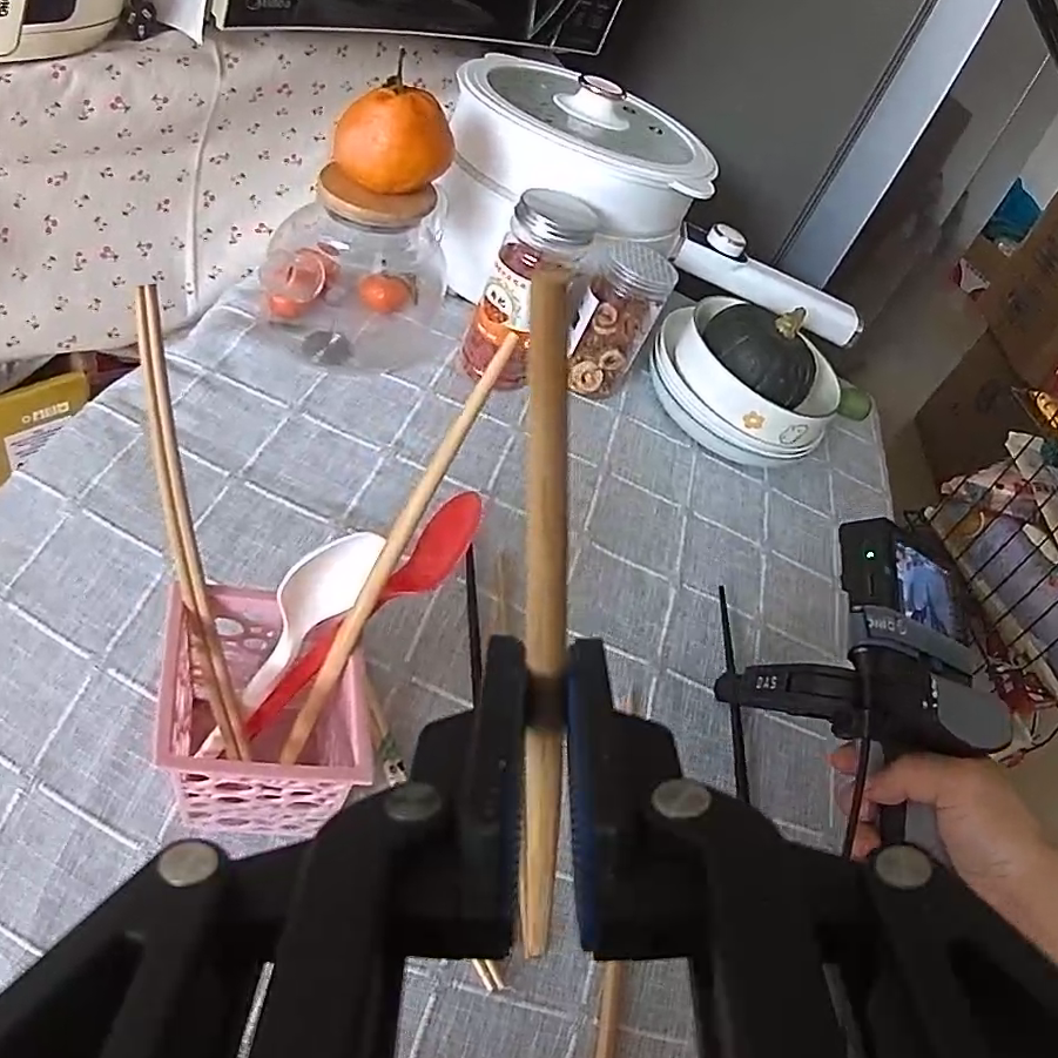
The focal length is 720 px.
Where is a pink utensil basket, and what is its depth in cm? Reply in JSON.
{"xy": [258, 796], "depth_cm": 24.3}
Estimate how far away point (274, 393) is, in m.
0.462
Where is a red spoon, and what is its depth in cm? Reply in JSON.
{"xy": [447, 531], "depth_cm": 25.5}
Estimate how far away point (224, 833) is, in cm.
27.5
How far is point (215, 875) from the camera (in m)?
0.062
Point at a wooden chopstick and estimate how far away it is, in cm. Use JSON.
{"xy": [200, 617], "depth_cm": 24.7}
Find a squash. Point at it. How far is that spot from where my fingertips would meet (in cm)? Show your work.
Where the fingertips would meet: pixel (541, 667), depth ≈ 13.1 cm
Squash: pixel (761, 345), depth ≈ 54.1 cm
Ahead = object depth − fingertip depth = 54.1 − 13.1 = 41.0 cm
Right of the fingertips ≈ 17.1 cm
Down from the fingertips ≈ -13.9 cm
Straight-line distance = √(ahead² + right² + down²) = √(41.0² + 17.1² + (-13.9)²) = 46.5 cm
